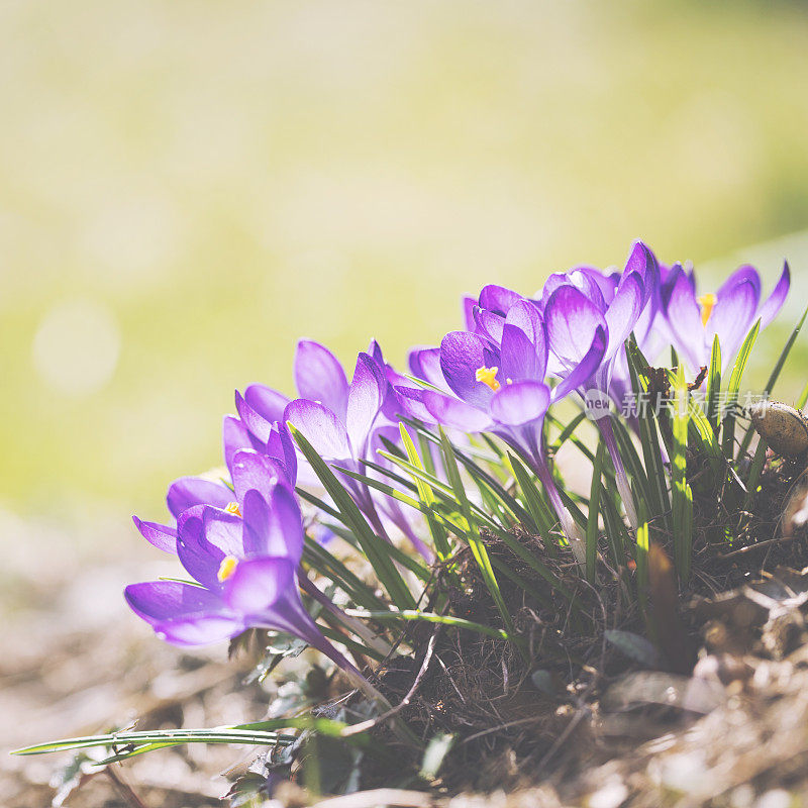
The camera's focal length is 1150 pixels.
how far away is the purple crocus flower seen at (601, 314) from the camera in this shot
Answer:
32.2 cm
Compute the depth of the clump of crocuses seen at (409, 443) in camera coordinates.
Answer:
35.9 cm
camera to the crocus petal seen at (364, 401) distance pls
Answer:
34.5 cm
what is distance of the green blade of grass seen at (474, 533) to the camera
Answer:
34.3 cm
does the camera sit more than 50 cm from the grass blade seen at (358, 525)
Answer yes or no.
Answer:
No
